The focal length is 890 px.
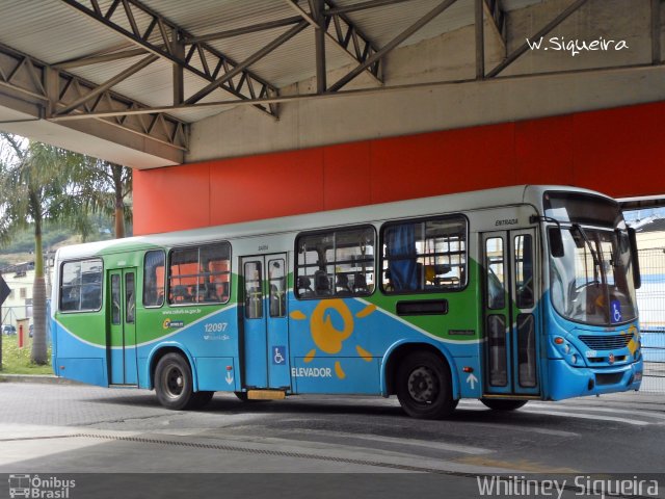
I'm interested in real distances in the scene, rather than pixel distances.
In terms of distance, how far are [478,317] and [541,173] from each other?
657 cm

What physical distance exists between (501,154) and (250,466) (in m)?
11.0

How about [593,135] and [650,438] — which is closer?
[650,438]

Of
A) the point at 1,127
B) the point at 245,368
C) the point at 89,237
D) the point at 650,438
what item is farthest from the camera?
the point at 89,237

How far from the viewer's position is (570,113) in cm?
1747

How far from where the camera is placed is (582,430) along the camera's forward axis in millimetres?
11336

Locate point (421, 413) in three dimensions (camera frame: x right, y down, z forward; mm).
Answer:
(1256, 2313, 12648)

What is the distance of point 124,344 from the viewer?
1648cm

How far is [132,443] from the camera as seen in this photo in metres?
10.9

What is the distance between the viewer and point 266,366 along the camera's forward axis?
1448cm

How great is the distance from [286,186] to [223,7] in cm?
561

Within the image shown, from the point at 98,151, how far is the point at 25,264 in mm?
48274

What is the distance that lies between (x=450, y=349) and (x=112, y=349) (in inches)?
284

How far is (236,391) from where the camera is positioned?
49.9 ft

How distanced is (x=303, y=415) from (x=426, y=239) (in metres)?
3.61

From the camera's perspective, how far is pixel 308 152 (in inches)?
813

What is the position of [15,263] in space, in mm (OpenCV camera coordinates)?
(-24764, 1094, 69812)

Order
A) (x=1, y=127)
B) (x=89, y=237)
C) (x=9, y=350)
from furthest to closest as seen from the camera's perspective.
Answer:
(x=9, y=350) > (x=89, y=237) > (x=1, y=127)

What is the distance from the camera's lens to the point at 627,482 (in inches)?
309

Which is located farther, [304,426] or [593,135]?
[593,135]

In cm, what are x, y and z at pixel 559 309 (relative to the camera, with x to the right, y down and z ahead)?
(288, 76, 1134)

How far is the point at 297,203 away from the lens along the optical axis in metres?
20.6

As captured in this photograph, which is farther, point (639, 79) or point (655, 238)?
point (655, 238)
